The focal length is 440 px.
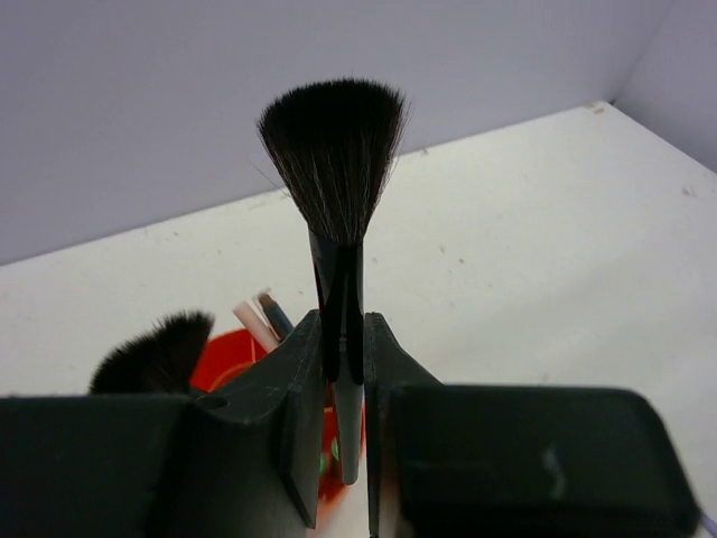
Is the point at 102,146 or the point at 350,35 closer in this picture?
the point at 102,146

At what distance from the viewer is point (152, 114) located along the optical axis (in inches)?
16.92

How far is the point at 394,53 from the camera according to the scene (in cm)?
52.5

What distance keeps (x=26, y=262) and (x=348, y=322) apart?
1.641 feet

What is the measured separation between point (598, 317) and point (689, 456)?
158mm

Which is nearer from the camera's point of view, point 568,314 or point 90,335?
point 90,335

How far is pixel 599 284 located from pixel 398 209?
268 millimetres

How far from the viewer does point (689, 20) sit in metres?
0.733

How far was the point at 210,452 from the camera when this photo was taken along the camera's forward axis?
1.65 inches

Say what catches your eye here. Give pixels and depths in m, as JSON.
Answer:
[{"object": "black brush", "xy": [333, 146], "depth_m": 0.075}]

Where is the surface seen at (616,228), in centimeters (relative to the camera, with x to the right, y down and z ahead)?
(35.8, -6.5, 60.8)

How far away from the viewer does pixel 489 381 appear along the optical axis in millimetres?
435

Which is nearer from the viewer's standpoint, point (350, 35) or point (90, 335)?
point (90, 335)

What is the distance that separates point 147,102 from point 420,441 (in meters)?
0.474

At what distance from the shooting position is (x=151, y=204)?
49.9cm

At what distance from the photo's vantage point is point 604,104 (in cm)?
83.5

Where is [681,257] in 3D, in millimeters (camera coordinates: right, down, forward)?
(432, -24, 583)

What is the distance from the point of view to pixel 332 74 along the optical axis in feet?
1.649
